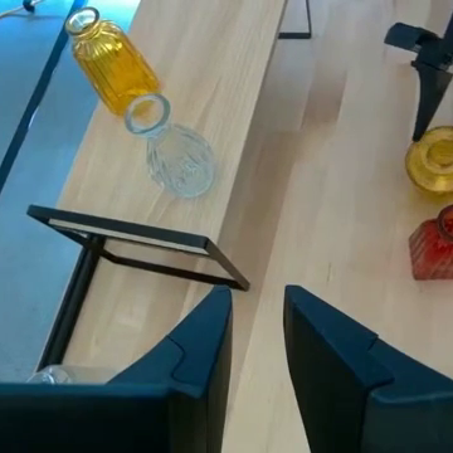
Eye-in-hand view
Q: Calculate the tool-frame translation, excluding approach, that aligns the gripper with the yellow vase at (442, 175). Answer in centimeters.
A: right by 22.3 centimetres / down by 3.5 centimetres
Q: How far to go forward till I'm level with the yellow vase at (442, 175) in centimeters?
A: 32.0 centimetres
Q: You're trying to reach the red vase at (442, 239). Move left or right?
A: right
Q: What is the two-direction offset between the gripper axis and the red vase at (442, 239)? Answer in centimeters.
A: right by 19.9 centimetres / down by 8.2 centimetres
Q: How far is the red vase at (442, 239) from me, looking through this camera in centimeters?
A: 37.8 centimetres
